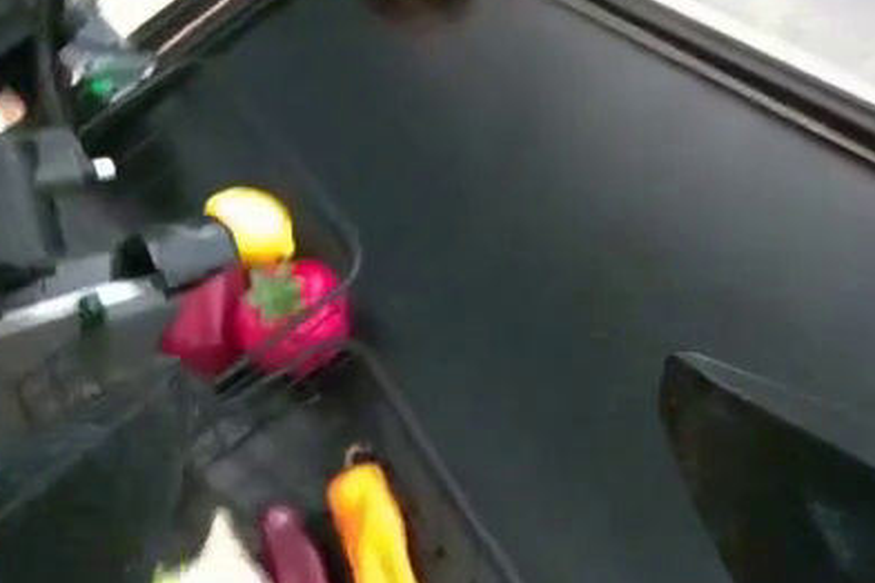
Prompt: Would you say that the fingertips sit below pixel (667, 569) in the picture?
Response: No

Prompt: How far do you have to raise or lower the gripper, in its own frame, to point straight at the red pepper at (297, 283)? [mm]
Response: Down 111 millimeters

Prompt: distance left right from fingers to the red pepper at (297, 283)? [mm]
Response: Left 56 millimeters

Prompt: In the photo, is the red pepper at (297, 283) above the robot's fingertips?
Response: Yes

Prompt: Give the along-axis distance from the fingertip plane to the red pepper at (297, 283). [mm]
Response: 311 millimeters

